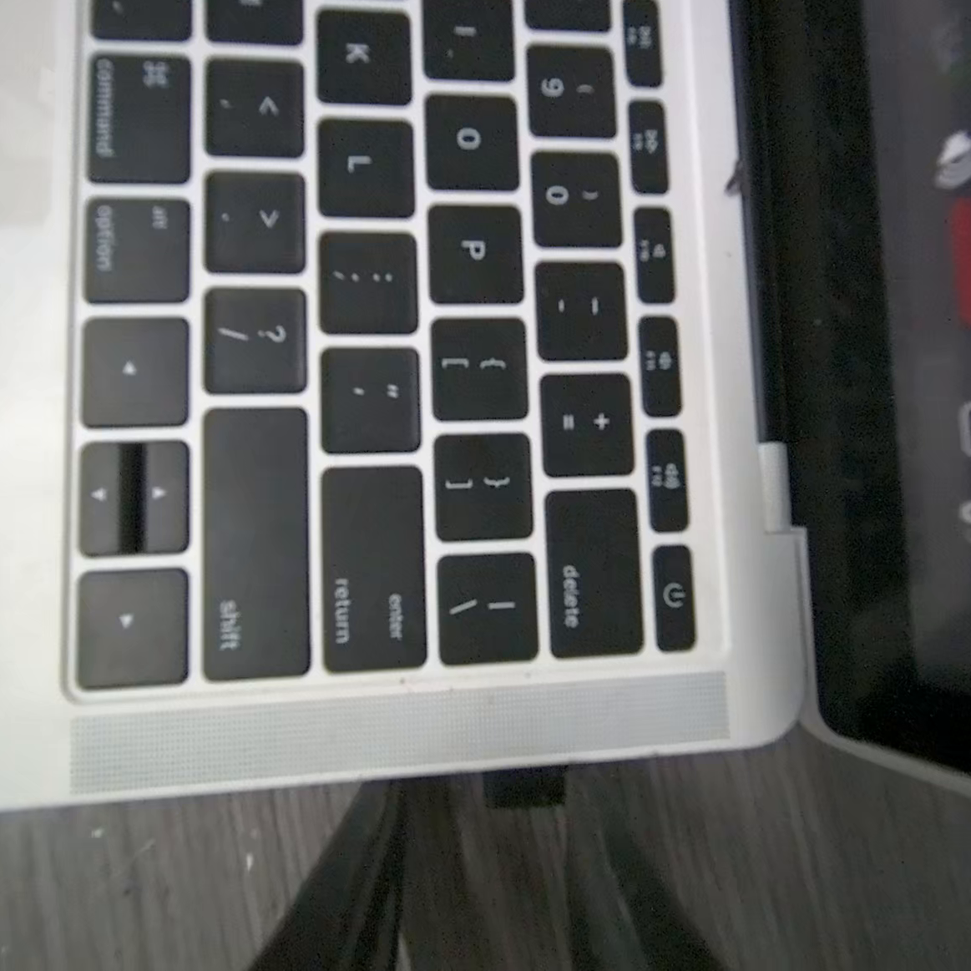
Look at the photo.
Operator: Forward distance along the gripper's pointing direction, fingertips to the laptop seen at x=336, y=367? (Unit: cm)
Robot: Close to 2.5 cm.
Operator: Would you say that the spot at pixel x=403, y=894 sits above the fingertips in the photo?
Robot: No.
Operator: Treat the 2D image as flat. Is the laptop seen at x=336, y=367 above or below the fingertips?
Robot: In the 2D image, the laptop seen at x=336, y=367 is above the fingertips.
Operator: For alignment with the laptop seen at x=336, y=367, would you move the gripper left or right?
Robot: Going by the photo, left.
